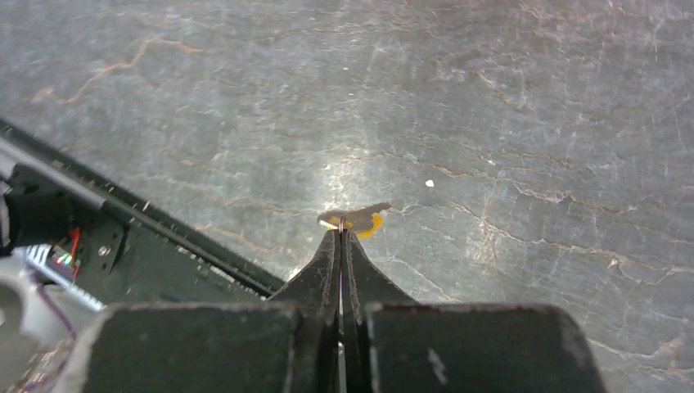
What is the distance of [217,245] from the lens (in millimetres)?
385

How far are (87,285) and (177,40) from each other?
1.026 feet

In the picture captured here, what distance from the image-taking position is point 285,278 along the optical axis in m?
0.362

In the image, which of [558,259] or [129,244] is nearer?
[558,259]

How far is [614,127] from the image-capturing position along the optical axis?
0.280 meters

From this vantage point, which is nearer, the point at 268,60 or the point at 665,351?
the point at 665,351

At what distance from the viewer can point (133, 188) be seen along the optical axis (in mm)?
415

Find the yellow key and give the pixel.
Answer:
[362,219]

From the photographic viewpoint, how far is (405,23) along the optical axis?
324 mm

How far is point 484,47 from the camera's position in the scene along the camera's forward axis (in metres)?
0.306

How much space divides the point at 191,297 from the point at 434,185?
287 mm

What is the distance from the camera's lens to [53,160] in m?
0.450

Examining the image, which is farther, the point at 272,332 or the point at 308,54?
the point at 308,54

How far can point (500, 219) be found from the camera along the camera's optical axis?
0.997ft

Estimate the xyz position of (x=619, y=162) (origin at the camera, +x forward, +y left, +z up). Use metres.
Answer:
(0.279, -0.219, 0.028)

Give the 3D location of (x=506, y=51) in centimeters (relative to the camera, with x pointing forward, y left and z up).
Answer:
(30.1, -13.9, 12.5)

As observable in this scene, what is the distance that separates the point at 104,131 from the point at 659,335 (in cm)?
59.1

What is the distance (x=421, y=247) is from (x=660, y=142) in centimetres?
20.4
